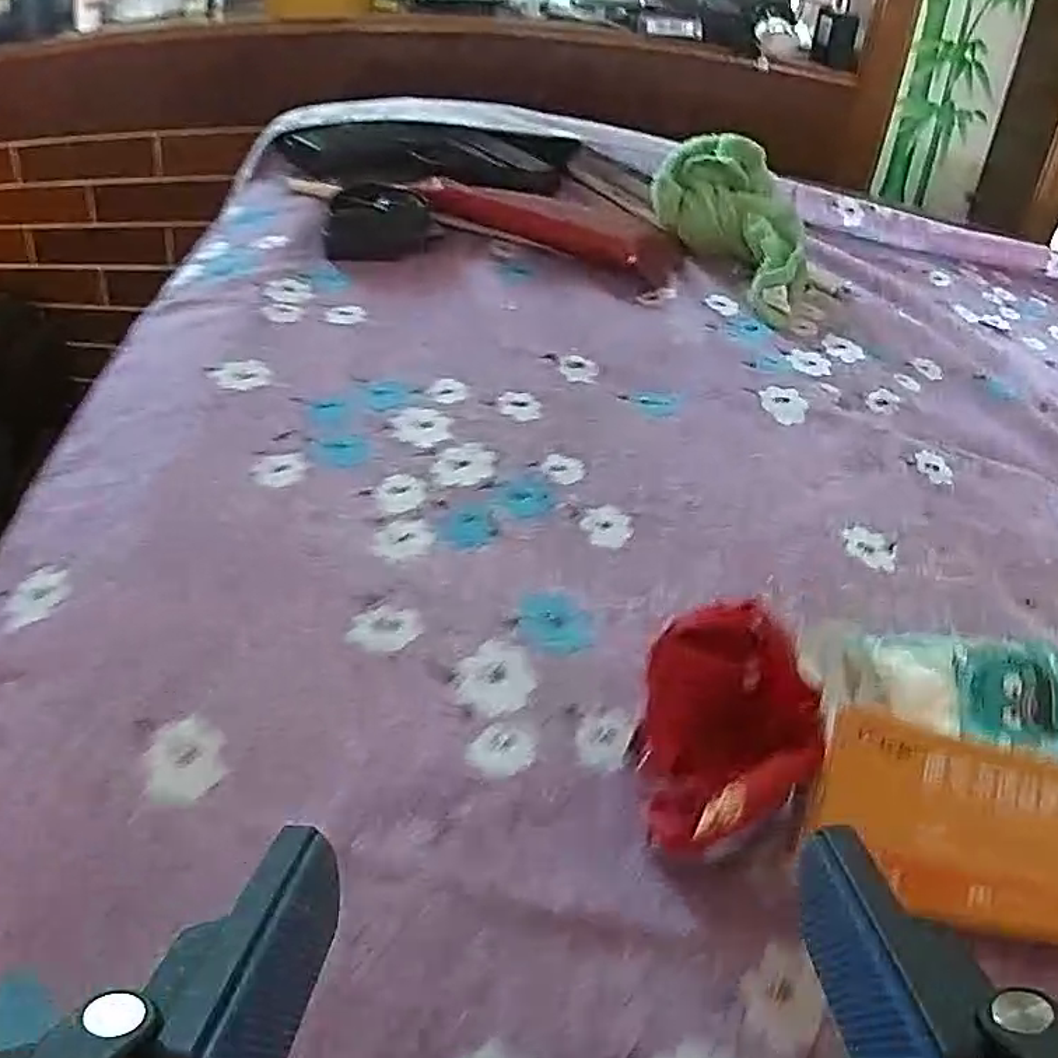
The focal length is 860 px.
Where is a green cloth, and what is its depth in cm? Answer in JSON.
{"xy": [728, 212], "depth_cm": 46.0}
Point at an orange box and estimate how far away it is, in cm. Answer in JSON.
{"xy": [983, 834], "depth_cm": 19.2}
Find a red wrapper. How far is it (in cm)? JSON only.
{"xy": [724, 721], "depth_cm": 20.4}
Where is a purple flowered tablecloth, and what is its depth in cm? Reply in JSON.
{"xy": [437, 470], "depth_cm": 30.7}
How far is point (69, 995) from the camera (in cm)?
15.8
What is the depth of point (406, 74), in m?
0.675
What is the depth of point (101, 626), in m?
0.233
